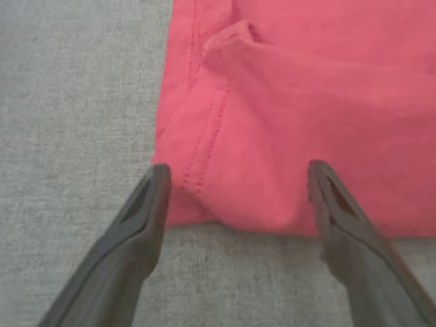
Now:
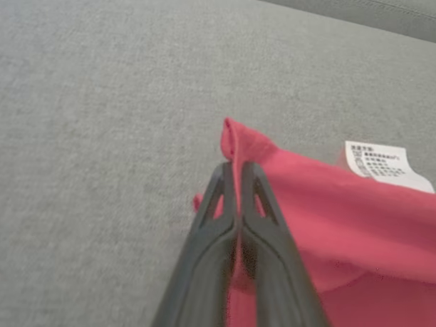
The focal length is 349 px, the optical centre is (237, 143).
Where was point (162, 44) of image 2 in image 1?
out of view
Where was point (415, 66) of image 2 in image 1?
out of view
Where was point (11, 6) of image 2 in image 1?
out of view
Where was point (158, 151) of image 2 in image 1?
out of view
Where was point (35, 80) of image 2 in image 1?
out of view
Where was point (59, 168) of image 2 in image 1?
out of view
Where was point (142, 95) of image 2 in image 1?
out of view
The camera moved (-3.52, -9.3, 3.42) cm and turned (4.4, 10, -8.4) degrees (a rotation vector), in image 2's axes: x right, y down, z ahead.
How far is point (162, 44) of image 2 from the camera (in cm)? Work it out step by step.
Match in image 1: out of view, so can't triangulate
Depth ≈ 22.4 cm
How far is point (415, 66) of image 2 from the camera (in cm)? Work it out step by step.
Match in image 1: out of view, so can't triangulate
Depth ≈ 29.5 cm
